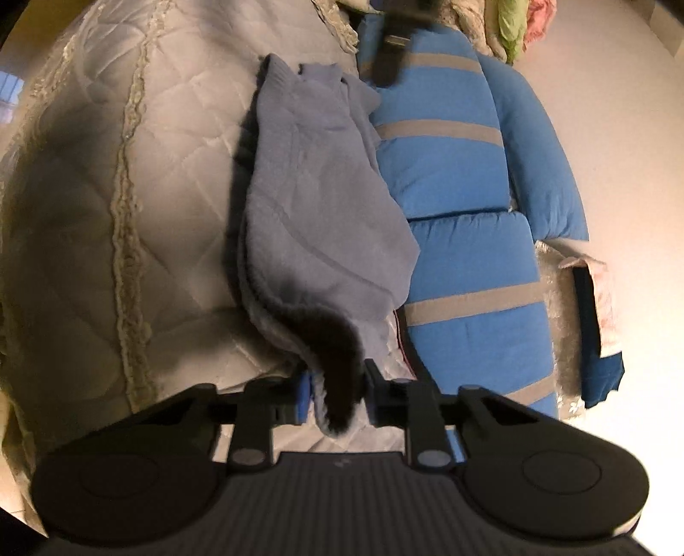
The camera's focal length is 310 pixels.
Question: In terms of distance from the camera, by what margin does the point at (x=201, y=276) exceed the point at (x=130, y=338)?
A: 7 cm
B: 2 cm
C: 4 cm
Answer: C

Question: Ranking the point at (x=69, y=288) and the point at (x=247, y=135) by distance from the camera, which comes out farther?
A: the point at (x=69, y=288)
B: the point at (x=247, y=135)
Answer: B

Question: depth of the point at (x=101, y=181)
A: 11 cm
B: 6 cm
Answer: A

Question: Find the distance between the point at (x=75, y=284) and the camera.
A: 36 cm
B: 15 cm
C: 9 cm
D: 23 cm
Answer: C

